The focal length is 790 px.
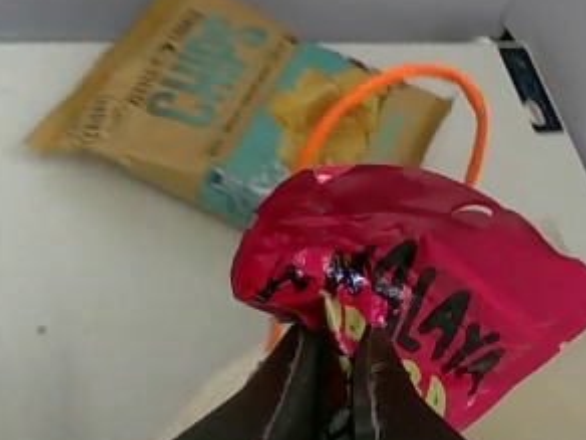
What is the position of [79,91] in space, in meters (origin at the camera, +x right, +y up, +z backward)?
(-0.156, 0.094, -0.601)

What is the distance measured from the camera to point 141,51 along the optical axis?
620 mm

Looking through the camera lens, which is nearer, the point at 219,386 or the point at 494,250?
the point at 494,250

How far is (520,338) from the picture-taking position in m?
0.143

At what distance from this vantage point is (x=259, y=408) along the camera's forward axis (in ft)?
0.327

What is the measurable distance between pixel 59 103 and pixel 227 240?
0.565 ft

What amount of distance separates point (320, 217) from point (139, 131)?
1.492ft

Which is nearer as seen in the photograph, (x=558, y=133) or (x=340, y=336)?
(x=340, y=336)

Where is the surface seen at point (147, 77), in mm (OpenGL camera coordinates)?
(-107, 106, -605)

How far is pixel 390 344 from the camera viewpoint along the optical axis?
12.9 centimetres

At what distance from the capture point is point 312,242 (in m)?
0.138

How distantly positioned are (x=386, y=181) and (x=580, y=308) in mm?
46

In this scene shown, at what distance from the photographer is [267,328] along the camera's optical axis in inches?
22.62

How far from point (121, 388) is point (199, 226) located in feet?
0.455

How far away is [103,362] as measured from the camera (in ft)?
1.753

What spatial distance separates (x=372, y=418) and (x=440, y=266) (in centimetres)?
4.9

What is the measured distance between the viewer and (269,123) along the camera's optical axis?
57.8 centimetres

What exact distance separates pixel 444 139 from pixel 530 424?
365 mm

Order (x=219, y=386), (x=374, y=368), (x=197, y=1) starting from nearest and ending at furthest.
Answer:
1. (x=374, y=368)
2. (x=219, y=386)
3. (x=197, y=1)

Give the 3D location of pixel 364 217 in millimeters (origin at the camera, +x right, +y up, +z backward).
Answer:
(13, 0, -141)

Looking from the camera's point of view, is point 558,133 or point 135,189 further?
point 558,133

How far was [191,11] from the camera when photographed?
2.112 ft

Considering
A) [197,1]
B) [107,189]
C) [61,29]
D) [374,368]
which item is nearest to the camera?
[374,368]
